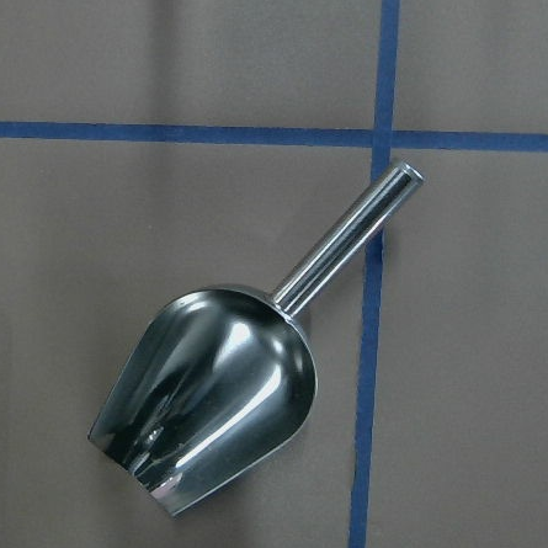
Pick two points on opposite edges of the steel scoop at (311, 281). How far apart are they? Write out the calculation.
Physical span ≈ 23.2 cm
Edge pixels: (133, 475), (413, 170)
Apparent span = √((413 − 133)² + (475 − 170)²) = 414 px
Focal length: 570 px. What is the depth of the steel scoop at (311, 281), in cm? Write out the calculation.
Distance = focal length × physical span / apparent span = 570 × 23.2 / 414 = 31.9 cm
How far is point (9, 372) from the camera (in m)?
0.36
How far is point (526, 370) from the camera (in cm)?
32.4
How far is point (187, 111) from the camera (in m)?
0.34
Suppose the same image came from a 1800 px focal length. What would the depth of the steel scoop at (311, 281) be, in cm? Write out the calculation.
Distance = focal length × physical span / apparent span = 1800 × 23.2 / 414 = 100.9 cm
